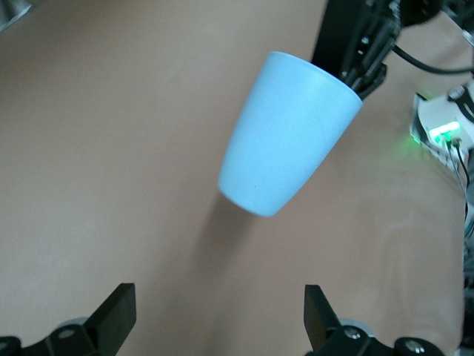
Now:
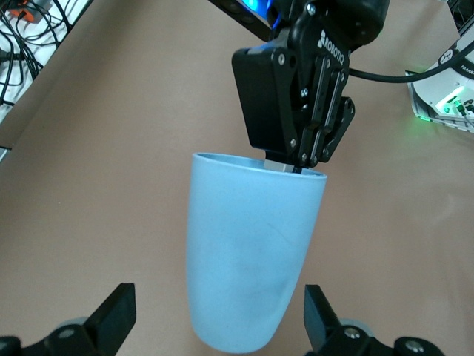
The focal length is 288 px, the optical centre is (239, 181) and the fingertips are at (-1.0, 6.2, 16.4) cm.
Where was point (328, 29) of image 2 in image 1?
out of view
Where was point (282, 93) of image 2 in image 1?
[356, 28]
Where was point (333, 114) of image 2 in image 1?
[373, 71]
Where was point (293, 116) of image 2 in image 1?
[352, 53]
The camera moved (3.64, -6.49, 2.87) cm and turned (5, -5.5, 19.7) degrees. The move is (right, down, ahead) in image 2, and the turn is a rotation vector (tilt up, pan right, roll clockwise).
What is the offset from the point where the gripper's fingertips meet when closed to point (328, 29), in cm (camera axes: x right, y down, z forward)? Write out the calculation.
Same point in image 1: out of view, so can't triangulate
Depth by eye ≈ 21.0 cm
Right of the camera ≈ 6.6 cm
Down from the camera ≈ -11.2 cm
Offset = (right, down, depth) - fingertips = (6.6, -11.2, 21.0) - (-1.0, 6.2, 16.4) = (7.6, -17.4, 4.6) cm
Between the fingers? no
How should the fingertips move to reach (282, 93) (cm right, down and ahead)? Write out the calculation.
Same point in image 1: (356, 28)
Lens distortion: small
With the camera's turn undone = (356, 28) rotated by (-5, 5.5, -19.7) degrees = (328, 20)
Shift in y = 20 - 93 = -73 px
Pixels from centre = 20 - 181 = -161 px
Depth = (focal length · move down - pixels from centre · move ahead) / shift = (288 · (-6.49) - (-161) · 2.87) / (-73) = (-1869.12 - (-462.07)) / (-73) = -1407.05 / (-73) = 19.3 cm
Right of the camera = (x - centre x) · depth / focal length = (282 - 239) · 19.3 / 288 = 2.9 cm
Down from the camera = (y - centre y) · depth / focal length = (93 - 181) · 19.3 / 288 = -5.9 cm
Offset = (right, down, depth) - fingertips = (2.9, -5.9, 19.3) - (-1.0, 6.2, 16.4) = (3.9, -12.1, 2.9) cm
Between the fingers? no
